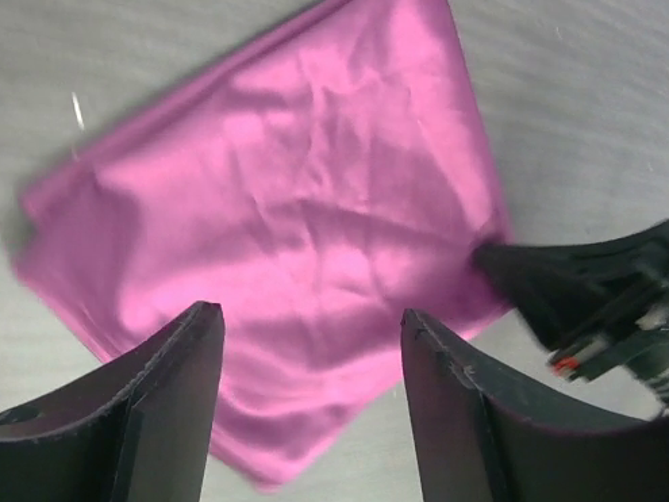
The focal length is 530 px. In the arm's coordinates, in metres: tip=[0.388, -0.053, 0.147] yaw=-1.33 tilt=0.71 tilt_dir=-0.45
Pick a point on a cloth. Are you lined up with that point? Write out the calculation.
Cloth: at (310, 188)
Where the gripper would land if it went straight down: (182, 202)
Error right in the image ~ 0.071 m
Error up in the image ~ -0.002 m
Image right, in the arm's axes = (cos(yaw), sin(yaw)) = (cos(-1.33), sin(-1.33)) = (0.238, -0.971)
Image up, in the arm's axes = (-sin(yaw), cos(yaw)) = (0.971, 0.238)
Move = error right * image right + error up * image up = 0.071 * (0.238, -0.971) + (-0.002) * (0.971, 0.238) = (0.015, -0.069) m
New position = tip + move = (0.388, -0.053) + (0.015, -0.069) = (0.403, -0.122) m
Distance to move = sqrt(0.015**2 + (-0.069)**2) = 0.071 m
Lined up (within 0.02 m)? 0.071 >= 0.02, so no
